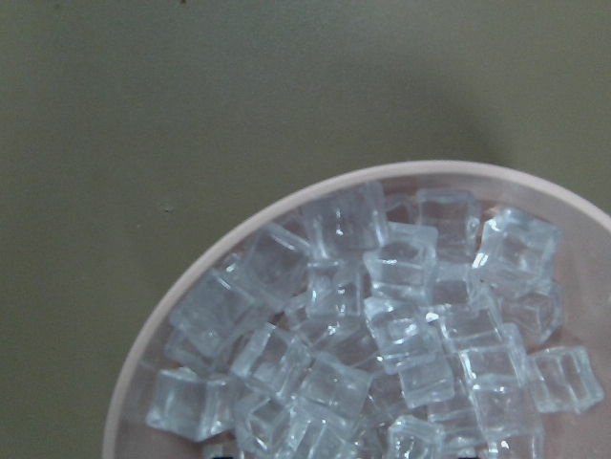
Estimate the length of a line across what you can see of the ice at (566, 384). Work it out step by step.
Actual size ~ 2.8 cm
Opposite edges: (564, 347), (568, 411)
Size in pixels = sqrt((568 - 564)**2 + (411 - 347)**2) = 64 px
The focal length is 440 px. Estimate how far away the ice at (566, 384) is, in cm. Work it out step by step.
Depth = focal length * actual size / size in pixels = 440 * 2.8 / 64 = 19.2 cm
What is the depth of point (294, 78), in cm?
21.1
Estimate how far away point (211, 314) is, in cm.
13.9
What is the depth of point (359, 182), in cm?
12.6
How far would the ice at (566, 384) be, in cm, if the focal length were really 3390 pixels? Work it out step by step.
Depth = focal length * actual size / size in pixels = 3390 * 2.8 / 64 = 148.3 cm
